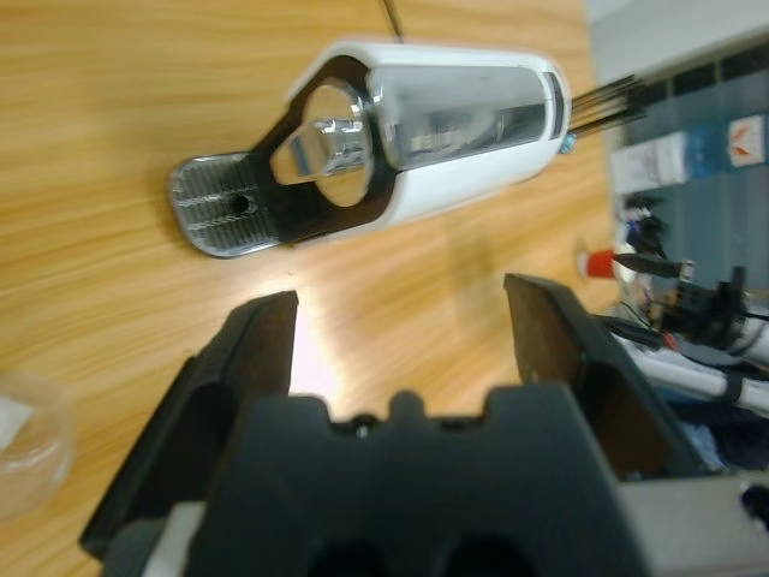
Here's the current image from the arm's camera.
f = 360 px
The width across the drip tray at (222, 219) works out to 7 centimeters.
